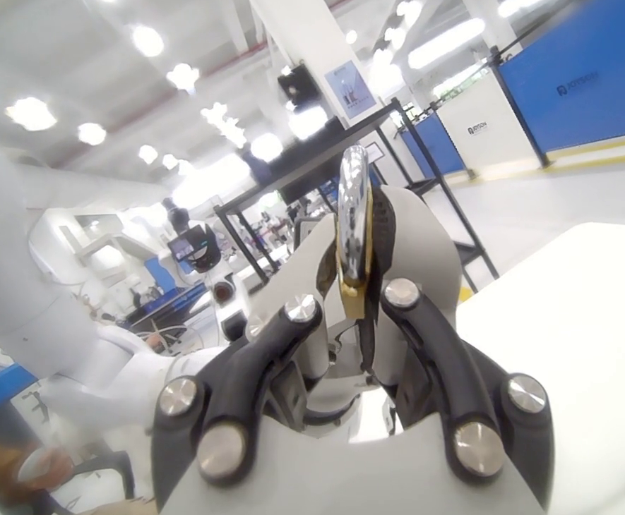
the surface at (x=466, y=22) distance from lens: 192.1 inches
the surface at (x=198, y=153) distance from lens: 238.8 inches
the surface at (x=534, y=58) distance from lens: 83.9 inches
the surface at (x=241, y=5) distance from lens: 150.7 inches
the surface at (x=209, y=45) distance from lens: 168.2 inches
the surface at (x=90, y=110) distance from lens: 175.2 inches
